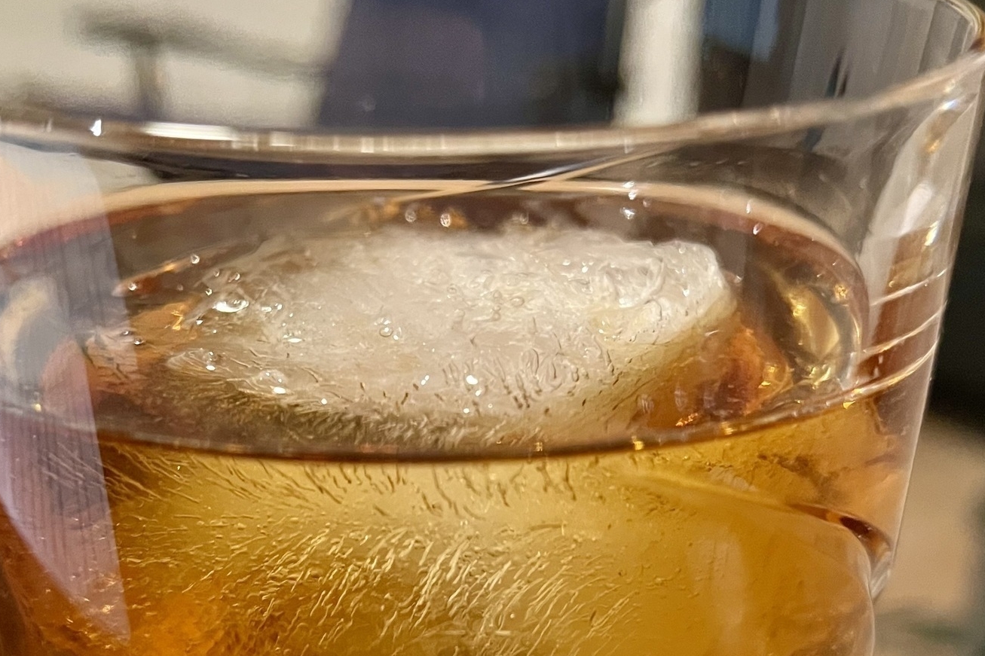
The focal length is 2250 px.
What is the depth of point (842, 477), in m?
0.19
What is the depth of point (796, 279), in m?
0.19
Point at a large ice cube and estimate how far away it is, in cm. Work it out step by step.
Pixel: (448, 333)
Edge pixels: (166, 338), (730, 311)
Apparent size = √((730 - 166)² + (338 - 311)²) = 565 px
Actual size ≈ 4.8 cm
Depth = focal length × actual size / apparent size = 2250 × 4.8 / 565 = 19.1 cm
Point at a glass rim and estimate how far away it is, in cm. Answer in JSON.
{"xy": [419, 143], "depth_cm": 16.0}
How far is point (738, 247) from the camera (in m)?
0.19
